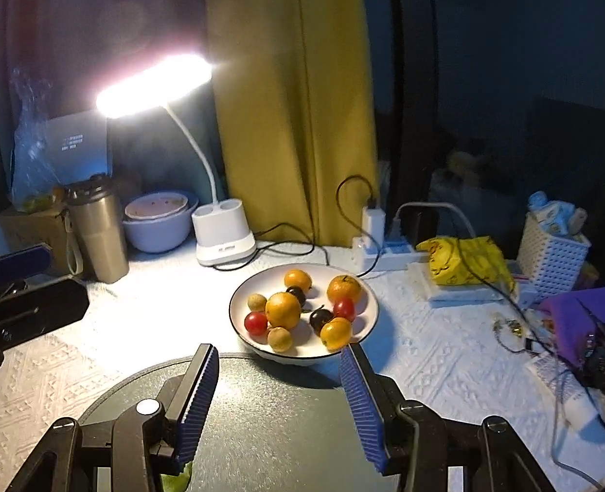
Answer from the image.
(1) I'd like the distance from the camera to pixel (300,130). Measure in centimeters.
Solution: Looks like 44.2 centimeters.
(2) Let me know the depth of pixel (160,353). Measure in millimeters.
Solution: Approximately 304 millimeters.
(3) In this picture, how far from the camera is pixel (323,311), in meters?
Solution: 0.335 meters.
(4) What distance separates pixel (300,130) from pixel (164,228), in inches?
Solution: My estimate is 10.7 inches.
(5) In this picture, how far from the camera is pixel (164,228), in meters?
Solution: Its depth is about 0.464 meters.
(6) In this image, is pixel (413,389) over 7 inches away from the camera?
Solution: yes
